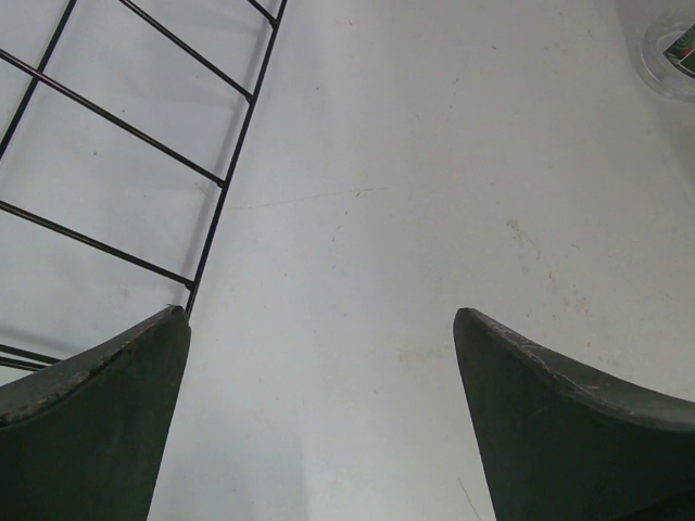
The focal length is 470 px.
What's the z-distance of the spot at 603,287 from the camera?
401 mm.
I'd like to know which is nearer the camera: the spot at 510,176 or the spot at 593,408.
The spot at 593,408.
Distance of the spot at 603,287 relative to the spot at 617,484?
377 mm.
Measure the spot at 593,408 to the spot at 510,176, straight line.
379 mm.
